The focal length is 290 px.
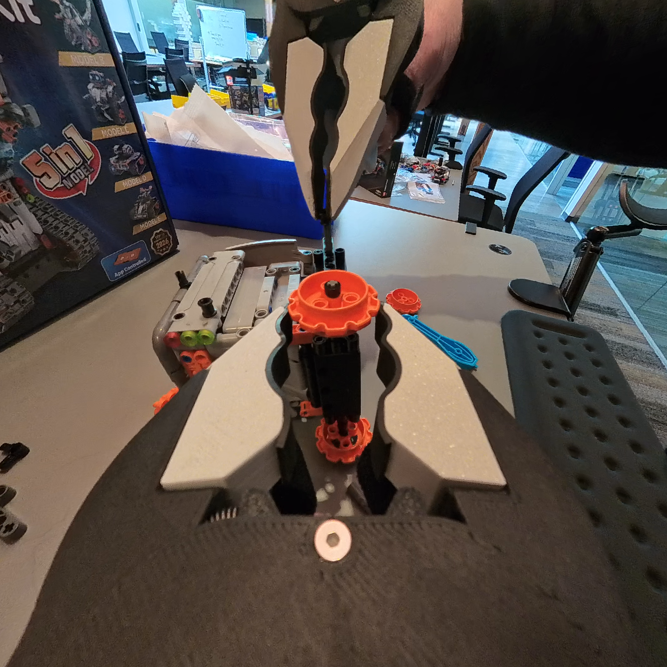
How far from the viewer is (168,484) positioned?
0.061 m

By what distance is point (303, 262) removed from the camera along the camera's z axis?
8.30 inches

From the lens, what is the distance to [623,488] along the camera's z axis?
0.188m

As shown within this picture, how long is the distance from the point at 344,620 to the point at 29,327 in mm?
345

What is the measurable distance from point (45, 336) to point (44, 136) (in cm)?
16.1

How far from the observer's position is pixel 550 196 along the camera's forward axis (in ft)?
13.422

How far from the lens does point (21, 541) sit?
15.7 centimetres

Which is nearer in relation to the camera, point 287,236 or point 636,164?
point 636,164

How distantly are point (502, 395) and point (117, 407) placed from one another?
1.032 ft

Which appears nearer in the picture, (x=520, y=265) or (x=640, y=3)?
(x=640, y=3)

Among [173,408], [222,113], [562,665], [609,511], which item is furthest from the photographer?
[222,113]

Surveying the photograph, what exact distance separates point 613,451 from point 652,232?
486.4 cm

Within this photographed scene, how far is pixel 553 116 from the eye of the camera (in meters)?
0.241

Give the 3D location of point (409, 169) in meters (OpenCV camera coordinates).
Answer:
(0.526, -1.133, 2.031)

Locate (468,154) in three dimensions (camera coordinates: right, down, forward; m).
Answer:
(1.225, -1.621, 2.667)

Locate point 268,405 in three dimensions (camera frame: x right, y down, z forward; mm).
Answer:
(-18, 20, 79)

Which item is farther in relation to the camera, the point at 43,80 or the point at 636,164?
the point at 636,164

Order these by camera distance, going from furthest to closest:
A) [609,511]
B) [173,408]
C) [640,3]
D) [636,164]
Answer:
[636,164]
[640,3]
[609,511]
[173,408]

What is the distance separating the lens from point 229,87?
8.147 feet

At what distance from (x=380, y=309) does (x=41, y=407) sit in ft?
0.838

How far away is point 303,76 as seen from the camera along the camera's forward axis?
6.88 inches

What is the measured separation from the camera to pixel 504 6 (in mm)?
202

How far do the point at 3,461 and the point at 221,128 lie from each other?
376 mm
